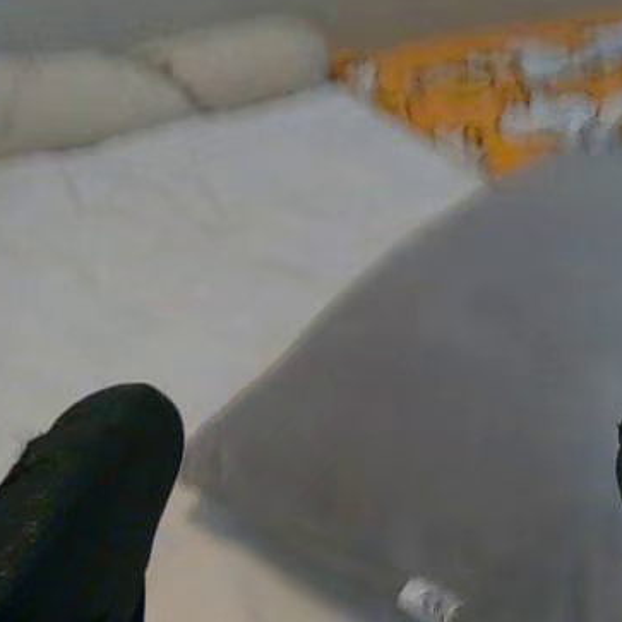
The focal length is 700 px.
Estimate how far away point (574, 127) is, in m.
0.84
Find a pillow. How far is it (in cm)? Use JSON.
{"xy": [424, 451], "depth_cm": 27.3}
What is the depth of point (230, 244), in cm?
70.7
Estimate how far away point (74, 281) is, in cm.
67.4
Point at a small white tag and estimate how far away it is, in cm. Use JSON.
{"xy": [427, 602], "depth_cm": 27.5}
